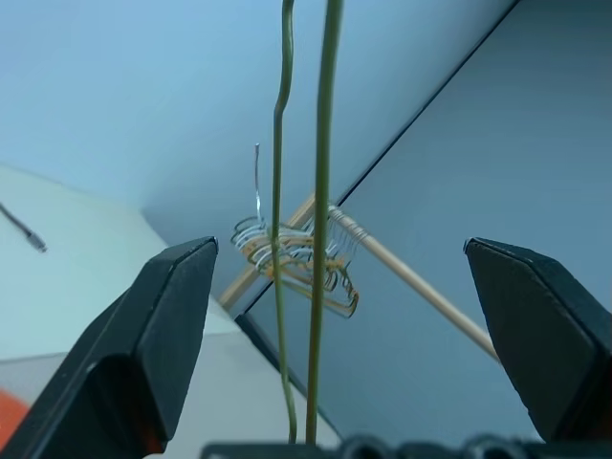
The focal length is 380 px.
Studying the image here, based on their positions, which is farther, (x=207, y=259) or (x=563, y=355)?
(x=207, y=259)

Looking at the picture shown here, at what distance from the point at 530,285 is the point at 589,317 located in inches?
0.53

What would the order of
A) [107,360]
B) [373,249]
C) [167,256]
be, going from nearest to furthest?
[107,360] → [167,256] → [373,249]

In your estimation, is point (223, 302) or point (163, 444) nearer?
point (163, 444)

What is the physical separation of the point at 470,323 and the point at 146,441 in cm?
73.3

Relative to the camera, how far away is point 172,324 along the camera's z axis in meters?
0.07

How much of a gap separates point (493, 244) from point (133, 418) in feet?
0.29

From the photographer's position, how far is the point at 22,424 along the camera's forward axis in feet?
0.17

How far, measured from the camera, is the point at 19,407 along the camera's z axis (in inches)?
10.26

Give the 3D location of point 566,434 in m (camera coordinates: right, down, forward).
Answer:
(0.046, 0.037, 0.066)

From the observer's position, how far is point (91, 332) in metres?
0.06

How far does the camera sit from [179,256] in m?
0.08

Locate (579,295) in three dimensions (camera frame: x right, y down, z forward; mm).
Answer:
(50, 12, 69)

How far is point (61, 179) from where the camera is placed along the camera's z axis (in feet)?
2.15

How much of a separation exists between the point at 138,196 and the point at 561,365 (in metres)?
0.84

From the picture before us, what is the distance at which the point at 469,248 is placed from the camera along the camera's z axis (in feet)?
0.35

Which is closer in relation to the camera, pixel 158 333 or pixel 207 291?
pixel 158 333

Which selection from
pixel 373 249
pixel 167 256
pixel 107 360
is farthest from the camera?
pixel 373 249

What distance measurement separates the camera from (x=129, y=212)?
816mm

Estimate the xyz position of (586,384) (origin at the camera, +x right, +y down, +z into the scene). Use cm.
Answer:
(4.7, 2.6, 6.2)

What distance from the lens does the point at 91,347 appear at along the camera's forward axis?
0.06 m

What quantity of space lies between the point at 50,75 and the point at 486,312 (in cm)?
66.1
